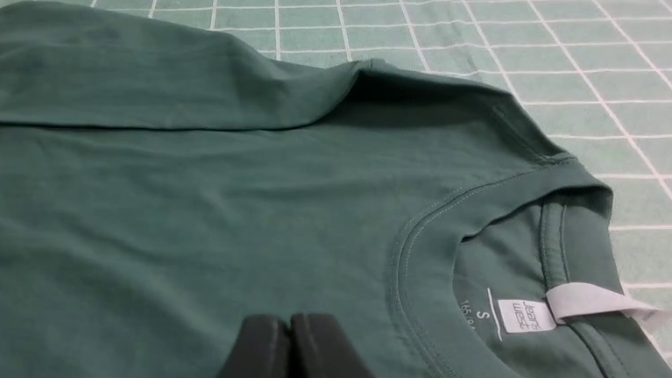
The spot at pixel (x=511, y=194) sits sixteen inches from the camera.
From the look of it, the spot at pixel (x=289, y=255) is fourteen inches from the camera.
Between the spot at pixel (x=7, y=57) and the spot at pixel (x=380, y=300), the more distant from the lens is the spot at pixel (x=7, y=57).
The straight-line distance between the spot at pixel (x=528, y=248) and the spot at pixel (x=289, y=255) is four inches.
Relative to the camera, the spot at pixel (x=46, y=374) sits at a depth of twelve inches.
From the spot at pixel (x=380, y=300) to the spot at pixel (x=7, y=57) it is twelve inches.
